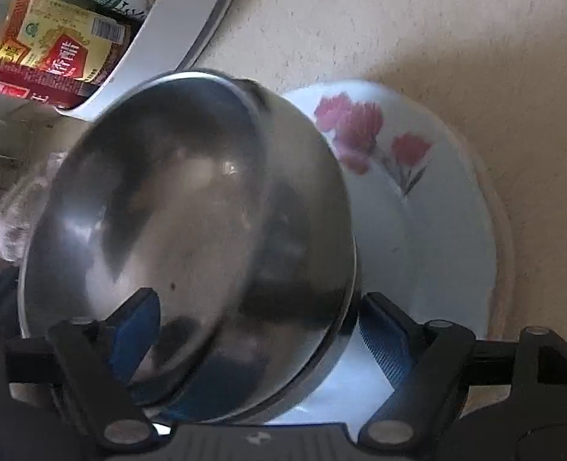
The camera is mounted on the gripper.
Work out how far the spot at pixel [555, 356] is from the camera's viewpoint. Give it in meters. 0.075 meters
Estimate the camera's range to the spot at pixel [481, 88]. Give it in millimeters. 179 millimeters
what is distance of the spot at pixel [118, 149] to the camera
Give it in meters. 0.149 meters
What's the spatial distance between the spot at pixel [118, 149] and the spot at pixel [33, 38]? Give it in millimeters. 203 millimeters
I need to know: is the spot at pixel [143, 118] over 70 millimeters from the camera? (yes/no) yes
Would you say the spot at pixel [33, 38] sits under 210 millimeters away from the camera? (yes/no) no
